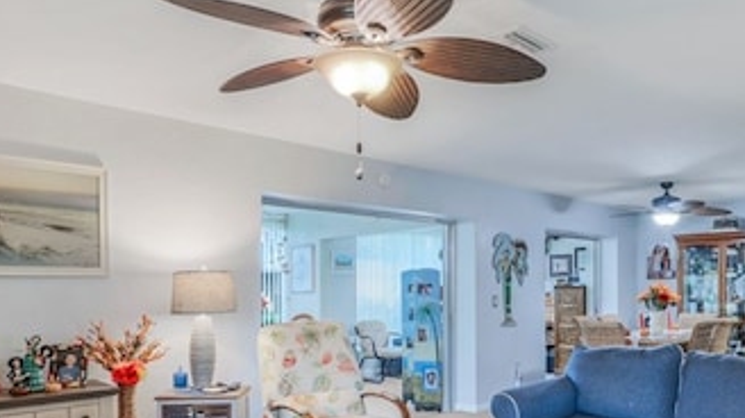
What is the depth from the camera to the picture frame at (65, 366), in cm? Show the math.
Opposite edges: (67, 344), (67, 388)
Actual size across the view ≈ 23.1 cm
Size in the image = 388 − 344 = 44 px
Focal length ≈ 590 px
Distance from the camera = focal length × actual size / size in the image = 590 × 23.1 / 44 = 309.8 cm
